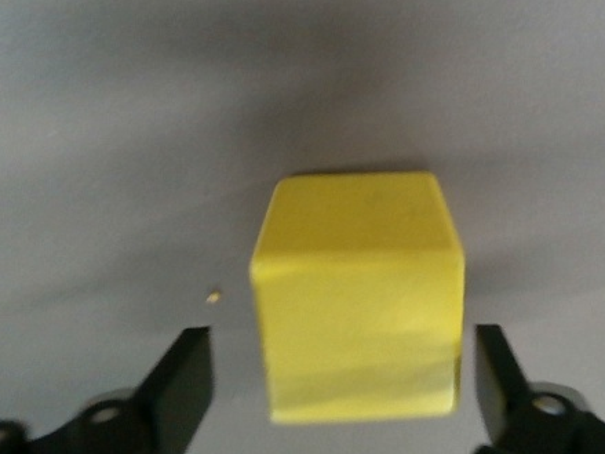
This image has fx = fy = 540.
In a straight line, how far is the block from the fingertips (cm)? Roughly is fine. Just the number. 4
